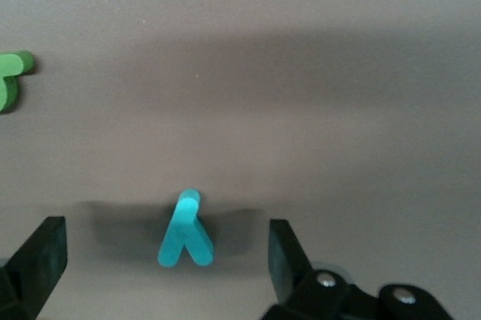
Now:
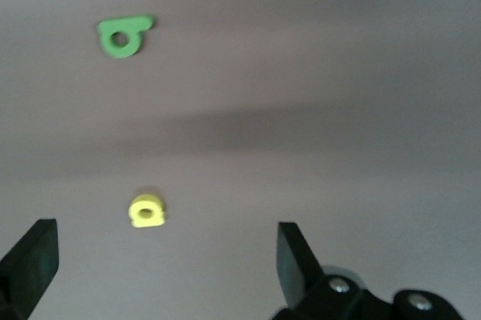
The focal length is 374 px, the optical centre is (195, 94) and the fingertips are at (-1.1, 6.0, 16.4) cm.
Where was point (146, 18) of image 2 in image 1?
[17, 57]
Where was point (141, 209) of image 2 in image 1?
out of view
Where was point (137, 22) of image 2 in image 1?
[2, 63]
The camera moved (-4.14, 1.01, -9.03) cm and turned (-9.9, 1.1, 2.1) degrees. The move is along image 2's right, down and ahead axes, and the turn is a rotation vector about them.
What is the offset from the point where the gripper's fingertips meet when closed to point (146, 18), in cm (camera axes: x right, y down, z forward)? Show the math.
In image 1: (17, 57)
Lens distortion: small
With the camera's turn undone = (17, 57) rotated by (9.9, -1.1, -2.1) degrees = (0, -4)
Parallax in x = 0 - 146 = -146 px
Pixels from centre = 0 - 195 = -195 px
Depth = (focal length × move right - pixels from centre × move ahead) / parallax = (374 × (-4.14) - (-195) × (-9.03)) / (-146) = (-1548.36 - 1760.85) / (-146) = -3309.21 / (-146) = 22.7 cm
Right of the camera = (x - centre x) × depth / focal length = (146 - 195) × 22.7 / 374 = -3.0 cm
Down from the camera = (y - centre y) × depth / focal length = (18 - 94) × 22.7 / 374 = -4.6 cm
Offset = (right, down, depth) - fingertips = (-3.0, -4.6, 22.7) - (-1.1, 6.0, 16.4) = (-1.9, -10.6, 6.3) cm
Between the fingers? no
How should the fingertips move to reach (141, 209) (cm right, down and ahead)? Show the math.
In image 1: out of view, so can't triangulate
Depth ≈ 28.8 cm
Right of the camera = (x - centre x) × depth / focal length = (141 - 195) × 28.8 / 374 = -4.2 cm
Down from the camera = (y - centre y) × depth / focal length = (209 - 94) × 28.8 / 374 = 8.9 cm
Offset = (right, down, depth) - fingertips = (-4.2, 8.9, 28.8) - (-1.1, 6.0, 16.4) = (-3.1, 2.9, 12.4) cm
Between the fingers? no
